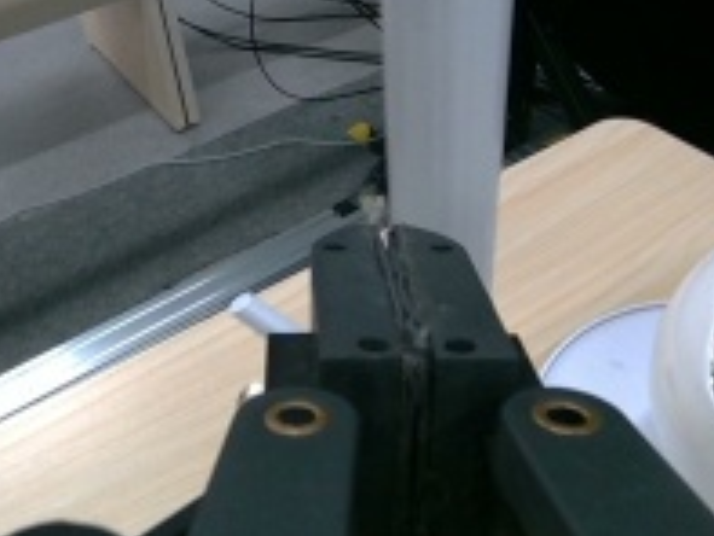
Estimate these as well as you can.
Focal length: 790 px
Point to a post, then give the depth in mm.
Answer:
443,110, 128 mm
